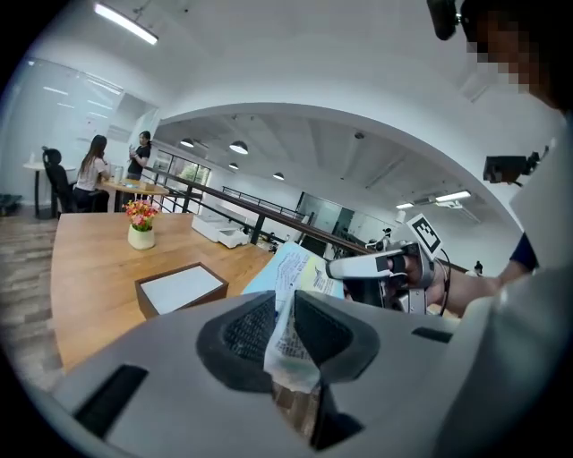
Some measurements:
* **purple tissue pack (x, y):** Not visible
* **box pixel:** [179, 287]
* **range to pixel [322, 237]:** 1.13 metres
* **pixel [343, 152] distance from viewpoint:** 3.72 metres
